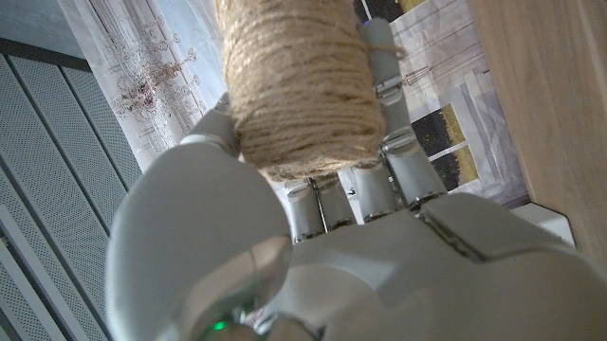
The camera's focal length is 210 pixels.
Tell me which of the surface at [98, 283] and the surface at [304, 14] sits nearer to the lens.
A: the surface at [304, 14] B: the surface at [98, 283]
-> A
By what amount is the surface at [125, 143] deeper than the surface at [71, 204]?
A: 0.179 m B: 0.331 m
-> B
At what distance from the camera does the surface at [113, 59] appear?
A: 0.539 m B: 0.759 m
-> A
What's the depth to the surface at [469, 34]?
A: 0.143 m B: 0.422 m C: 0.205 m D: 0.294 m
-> B
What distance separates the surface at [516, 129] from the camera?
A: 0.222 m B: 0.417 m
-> B
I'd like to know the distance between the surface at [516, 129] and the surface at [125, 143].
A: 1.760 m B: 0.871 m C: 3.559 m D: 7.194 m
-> A
